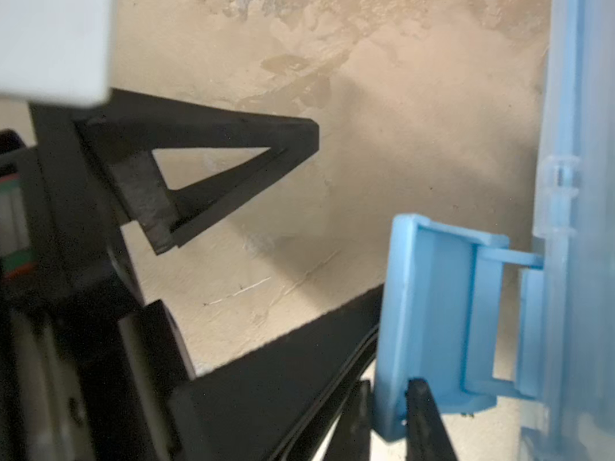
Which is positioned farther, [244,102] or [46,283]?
[244,102]

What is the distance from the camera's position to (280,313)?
210 millimetres

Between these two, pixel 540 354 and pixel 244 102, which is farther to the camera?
pixel 244 102

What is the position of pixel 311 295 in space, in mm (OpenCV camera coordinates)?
(4, 30, 204)

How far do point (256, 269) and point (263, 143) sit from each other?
8.1 centimetres

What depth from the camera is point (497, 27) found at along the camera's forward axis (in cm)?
17.9

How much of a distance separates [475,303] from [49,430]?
0.309ft

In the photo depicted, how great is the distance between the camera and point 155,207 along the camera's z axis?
0.514 ft

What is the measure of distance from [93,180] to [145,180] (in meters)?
0.03

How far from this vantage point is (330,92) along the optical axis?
21.2 centimetres

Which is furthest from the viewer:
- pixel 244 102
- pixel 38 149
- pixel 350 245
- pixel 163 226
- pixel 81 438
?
pixel 244 102

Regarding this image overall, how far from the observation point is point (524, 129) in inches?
6.67

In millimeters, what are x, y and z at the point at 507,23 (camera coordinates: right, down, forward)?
(103, -101, 177)

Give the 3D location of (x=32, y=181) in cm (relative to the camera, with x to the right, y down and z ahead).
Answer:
(-6.7, -1.3, 11.3)

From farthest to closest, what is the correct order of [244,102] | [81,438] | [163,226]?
1. [244,102]
2. [163,226]
3. [81,438]

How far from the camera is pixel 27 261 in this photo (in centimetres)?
10.1

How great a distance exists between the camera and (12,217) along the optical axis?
0.11 meters

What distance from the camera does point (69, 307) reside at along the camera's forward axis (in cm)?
9.9

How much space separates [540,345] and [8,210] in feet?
0.45

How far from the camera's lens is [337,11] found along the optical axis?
0.22m

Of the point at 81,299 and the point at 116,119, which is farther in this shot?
the point at 116,119

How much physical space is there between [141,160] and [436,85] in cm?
13.8

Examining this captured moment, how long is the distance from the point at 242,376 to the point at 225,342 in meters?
0.14
